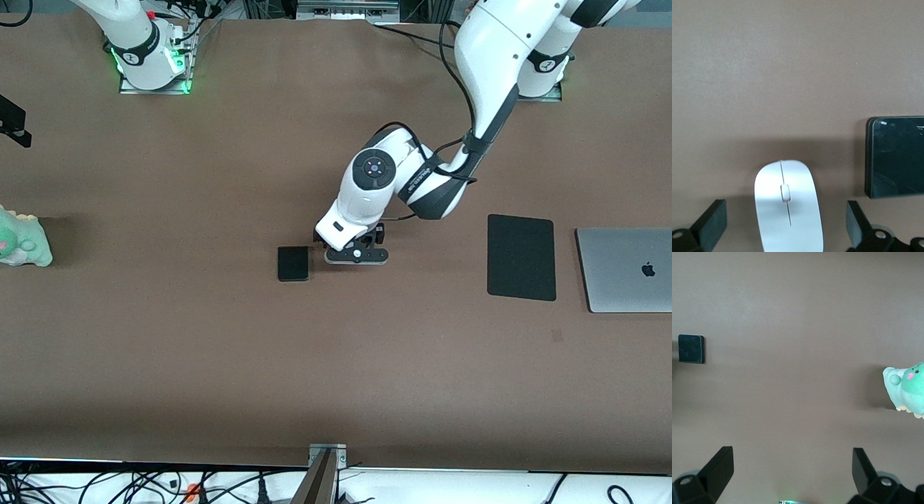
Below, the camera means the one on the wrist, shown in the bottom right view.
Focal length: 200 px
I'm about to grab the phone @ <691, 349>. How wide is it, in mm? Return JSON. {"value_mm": 78}
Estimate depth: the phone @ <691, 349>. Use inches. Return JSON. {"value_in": 24.0}
